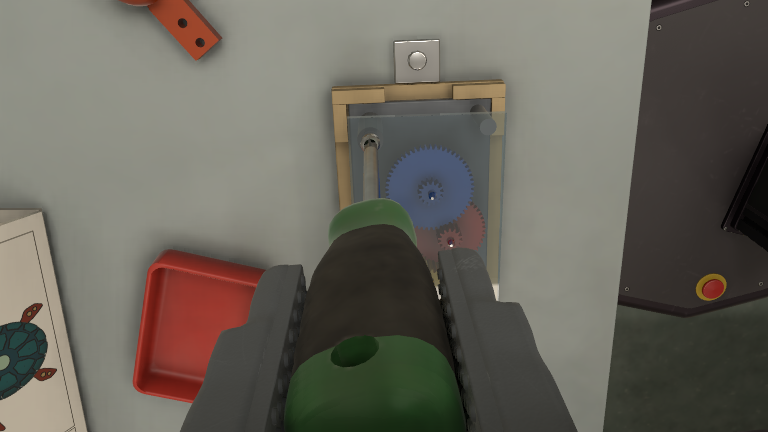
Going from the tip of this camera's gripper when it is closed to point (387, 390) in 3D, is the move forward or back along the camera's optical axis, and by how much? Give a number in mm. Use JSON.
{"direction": "back", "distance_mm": 59}

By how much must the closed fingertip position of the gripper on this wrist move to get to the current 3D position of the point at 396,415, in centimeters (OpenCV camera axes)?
(0.5, 1.3, -6.0)

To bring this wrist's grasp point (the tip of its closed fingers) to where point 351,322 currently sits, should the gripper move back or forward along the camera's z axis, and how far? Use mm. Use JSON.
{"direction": "back", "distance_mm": 40}

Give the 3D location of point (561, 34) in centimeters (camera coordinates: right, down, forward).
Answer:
(9.1, -9.3, 32.7)

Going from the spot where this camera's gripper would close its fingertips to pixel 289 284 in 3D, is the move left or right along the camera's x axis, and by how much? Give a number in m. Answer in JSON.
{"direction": "left", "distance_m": 0.020}

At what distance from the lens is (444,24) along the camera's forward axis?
0.324 m

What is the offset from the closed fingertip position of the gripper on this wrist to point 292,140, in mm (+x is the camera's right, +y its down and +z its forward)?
(-47, -60, 182)

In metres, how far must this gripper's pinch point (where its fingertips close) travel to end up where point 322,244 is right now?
0.208

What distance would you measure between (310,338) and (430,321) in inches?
0.94

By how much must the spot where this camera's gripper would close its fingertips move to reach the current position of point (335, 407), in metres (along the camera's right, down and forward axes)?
(-0.005, 0.012, -0.059)

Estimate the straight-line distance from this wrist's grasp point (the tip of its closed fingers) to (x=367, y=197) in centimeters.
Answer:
6.3

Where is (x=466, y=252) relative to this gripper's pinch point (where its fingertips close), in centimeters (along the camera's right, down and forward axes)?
(2.3, -1.0, -0.9)

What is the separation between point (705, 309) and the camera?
101.7 centimetres

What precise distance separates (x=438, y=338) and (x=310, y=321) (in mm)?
27

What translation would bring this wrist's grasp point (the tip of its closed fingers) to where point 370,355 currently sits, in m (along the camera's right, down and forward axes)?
(0.000, 0.007, -0.045)

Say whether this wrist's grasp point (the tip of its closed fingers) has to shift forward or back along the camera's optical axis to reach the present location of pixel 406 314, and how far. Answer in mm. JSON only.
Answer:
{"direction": "back", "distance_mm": 40}

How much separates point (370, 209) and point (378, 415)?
0.088 m

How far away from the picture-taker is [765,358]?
1.367 m

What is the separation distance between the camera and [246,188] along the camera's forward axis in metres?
0.354

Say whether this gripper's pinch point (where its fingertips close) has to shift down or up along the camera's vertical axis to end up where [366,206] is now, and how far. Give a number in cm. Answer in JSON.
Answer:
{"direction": "up", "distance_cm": 2.2}
